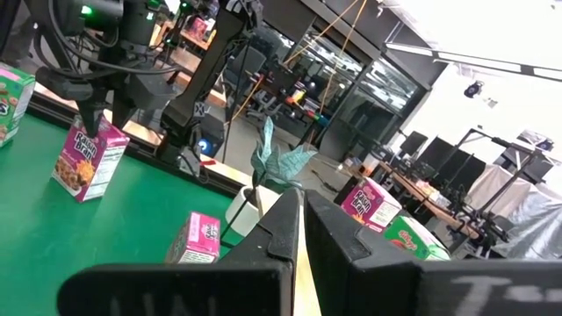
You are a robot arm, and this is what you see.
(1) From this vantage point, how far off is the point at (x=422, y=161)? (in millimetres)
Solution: 4090 millimetres.
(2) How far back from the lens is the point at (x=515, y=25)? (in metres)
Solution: 3.006 metres.
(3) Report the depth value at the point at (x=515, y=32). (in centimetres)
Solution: 308.4 centimetres.
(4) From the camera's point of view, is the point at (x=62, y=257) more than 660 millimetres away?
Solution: No.
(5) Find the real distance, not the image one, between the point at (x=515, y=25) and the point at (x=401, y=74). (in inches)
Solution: 81.4 inches.
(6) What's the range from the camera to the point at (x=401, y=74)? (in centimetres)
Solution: 504.3 centimetres.
